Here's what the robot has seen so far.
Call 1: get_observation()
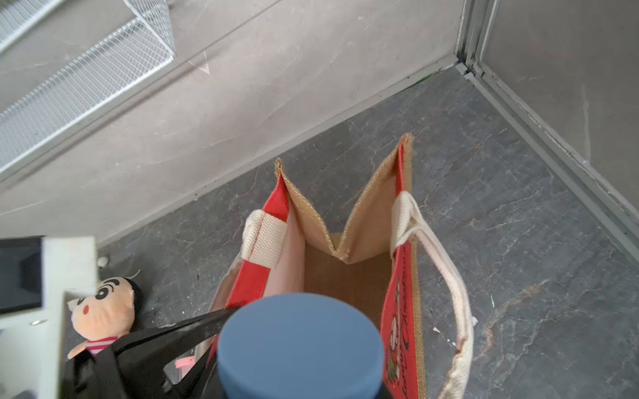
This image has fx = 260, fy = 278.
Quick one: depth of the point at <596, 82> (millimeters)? The estimated depth of the point at <596, 82> from the camera is 368 millimeters.
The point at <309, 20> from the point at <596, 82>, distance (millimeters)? The straight-line distance between the point at <309, 20> and the point at <596, 82> is 387 millimeters.
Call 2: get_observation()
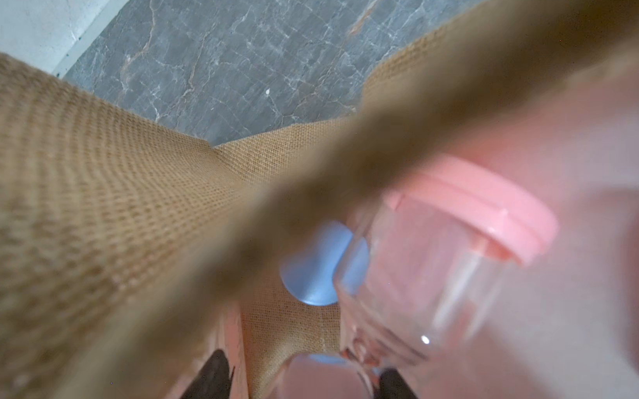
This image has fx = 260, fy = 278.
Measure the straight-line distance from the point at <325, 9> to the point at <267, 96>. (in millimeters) The straight-line distance between the point at <325, 9> and the point at <267, 96> is 81 millimeters.
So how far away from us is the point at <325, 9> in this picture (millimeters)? The camera is separated from the point at <325, 9> by 224 millimeters.
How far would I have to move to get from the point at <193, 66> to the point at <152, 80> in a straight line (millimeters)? The distance of the point at <193, 66> from the point at <152, 80> is about 49 millimeters.
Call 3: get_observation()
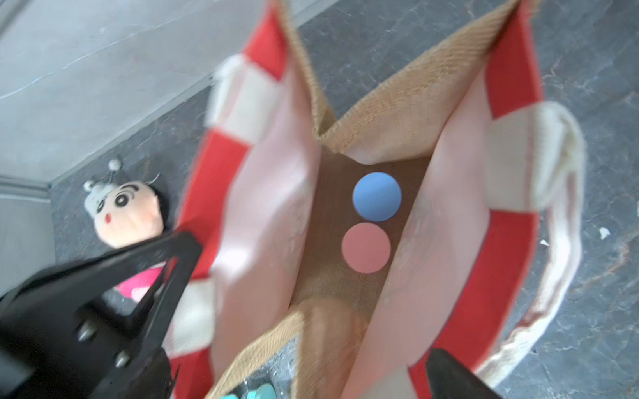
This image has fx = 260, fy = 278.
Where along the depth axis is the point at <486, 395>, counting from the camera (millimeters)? The point at <486, 395> lies at roughly 67 millimeters from the camera.
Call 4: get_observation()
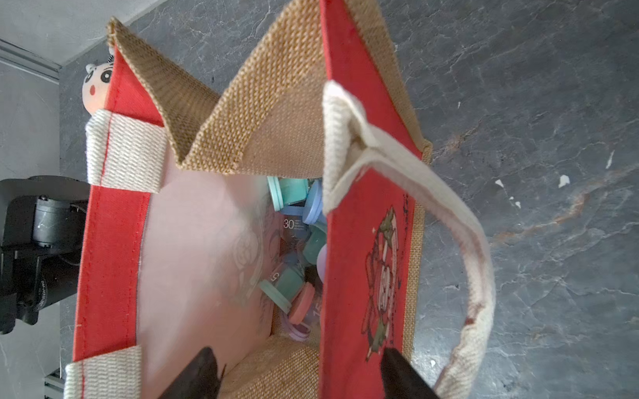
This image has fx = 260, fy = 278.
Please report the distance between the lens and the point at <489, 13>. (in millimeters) The distance from the camera to the point at <489, 13> comes out to 287 millimeters.
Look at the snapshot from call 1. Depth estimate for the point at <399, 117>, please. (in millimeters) In camera coordinates, the point at <399, 117> has a depth of 516 millimeters.
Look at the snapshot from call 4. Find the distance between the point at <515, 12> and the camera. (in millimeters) The estimated depth of the point at <515, 12> from the camera is 279 millimeters.
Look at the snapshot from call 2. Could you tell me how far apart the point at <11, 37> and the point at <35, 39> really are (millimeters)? The point at <11, 37> and the point at <35, 39> sit about 17 millimeters from each other.
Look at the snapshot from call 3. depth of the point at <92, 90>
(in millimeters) The picture puts the point at <92, 90> at a depth of 429 millimeters.
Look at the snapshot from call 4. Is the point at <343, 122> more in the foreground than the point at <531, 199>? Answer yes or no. yes
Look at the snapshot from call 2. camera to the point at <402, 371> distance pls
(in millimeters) The distance between the lens and the point at <402, 371> is 129 millimeters.
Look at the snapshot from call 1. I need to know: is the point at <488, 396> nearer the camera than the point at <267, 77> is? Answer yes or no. yes
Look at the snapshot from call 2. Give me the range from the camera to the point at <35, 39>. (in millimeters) The distance from the camera to the point at <35, 39> comes out to 259 millimeters.
